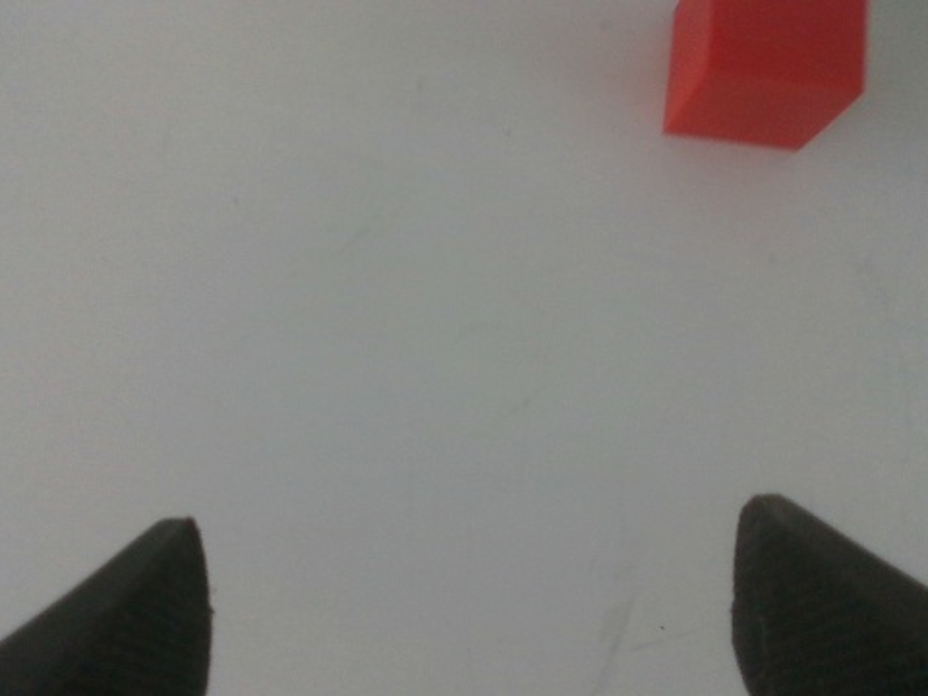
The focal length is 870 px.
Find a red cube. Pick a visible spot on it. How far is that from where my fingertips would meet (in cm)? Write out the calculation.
Where the fingertips would meet: pixel (489, 562), depth ≈ 11.9 cm
Red cube: pixel (768, 70), depth ≈ 26.6 cm
Forward = object depth - fingertip depth = 26.6 - 11.9 = 14.7 cm
Right of the fingertips ≈ 8.9 cm
Down from the fingertips ≈ -11.4 cm
Distance = √(forward² + right² + down²) = √(14.7² + 8.9² + (-11.4)²) = 20.6 cm
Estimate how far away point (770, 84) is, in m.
0.269
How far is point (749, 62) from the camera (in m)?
0.265
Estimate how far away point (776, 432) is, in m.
0.306
